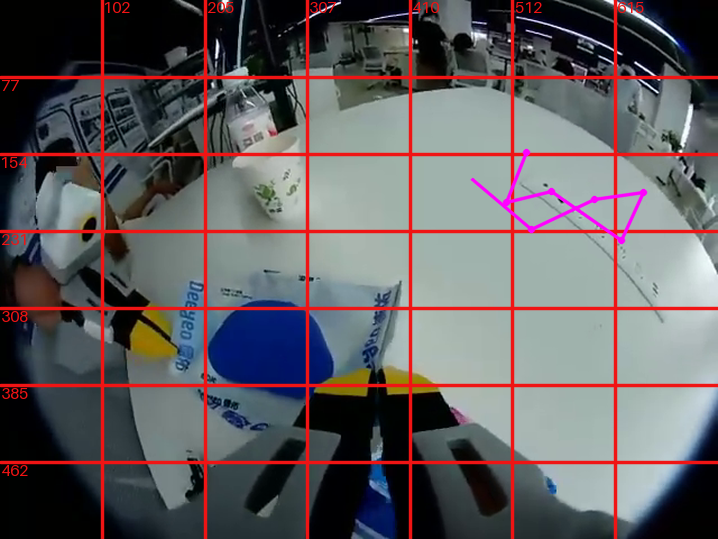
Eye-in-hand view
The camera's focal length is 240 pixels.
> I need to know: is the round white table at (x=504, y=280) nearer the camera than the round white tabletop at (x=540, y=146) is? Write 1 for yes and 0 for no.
1
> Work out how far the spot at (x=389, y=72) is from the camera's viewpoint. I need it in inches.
127.2
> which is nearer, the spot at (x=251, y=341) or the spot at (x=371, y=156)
spot at (x=251, y=341)
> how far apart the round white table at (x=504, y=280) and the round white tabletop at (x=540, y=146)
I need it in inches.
14.1
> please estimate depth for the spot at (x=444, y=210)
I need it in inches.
9.4
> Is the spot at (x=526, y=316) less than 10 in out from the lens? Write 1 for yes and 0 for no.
1
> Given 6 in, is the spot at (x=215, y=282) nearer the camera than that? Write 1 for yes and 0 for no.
0
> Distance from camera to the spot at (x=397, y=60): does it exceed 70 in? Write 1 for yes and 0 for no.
1
